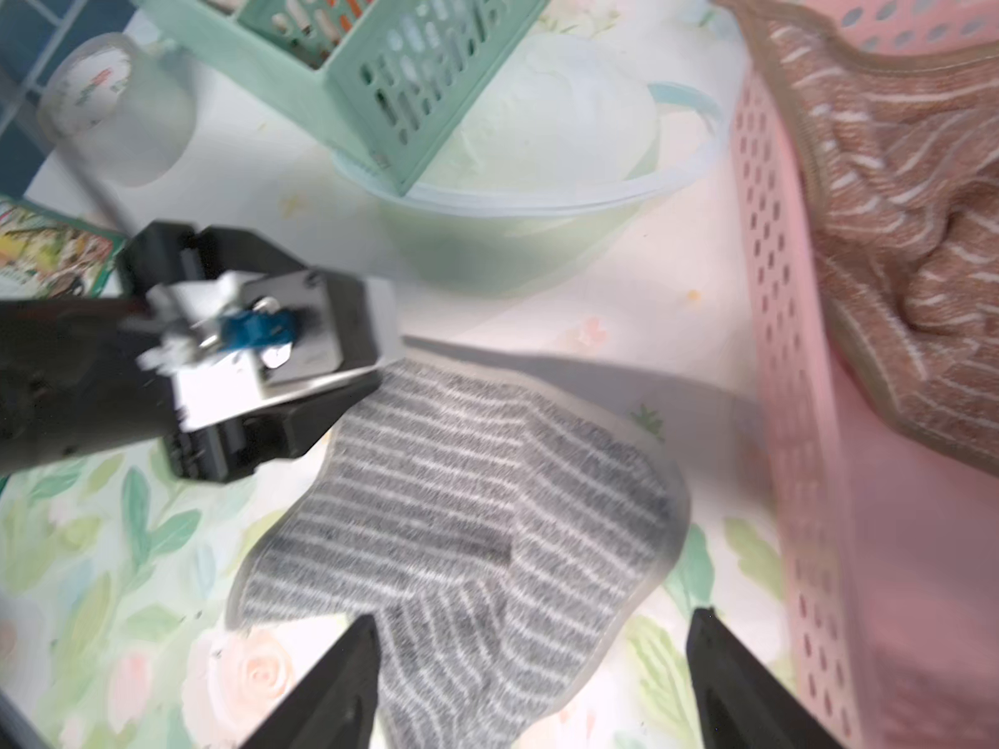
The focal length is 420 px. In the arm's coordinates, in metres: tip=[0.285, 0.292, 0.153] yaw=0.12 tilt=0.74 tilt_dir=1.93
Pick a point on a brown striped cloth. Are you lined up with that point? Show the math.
Brown striped cloth: at (956, 259)
Where the gripper would land, going straight down: (572, 562)
Offset right in the image: about 0.176 m
Offset up in the image: about 0.126 m
Image right, in the arm's axes = (cos(yaw), sin(yaw)) = (cos(0.12), sin(0.12)) = (0.993, 0.120)
Image up, in the arm's axes = (-sin(yaw), cos(yaw)) = (-0.120, 0.993)
Move = offset right * image right + offset up * image up = 0.176 * (0.993, 0.120) + 0.126 * (-0.120, 0.993) = (0.160, 0.146) m
New position = tip + move = (0.285, 0.292) + (0.160, 0.146) = (0.445, 0.438) m
Distance to move = sqrt(0.160^2 + 0.146^2) = 0.217 m
Lined up (within 0.02 m)? 0.217 >= 0.02, so no
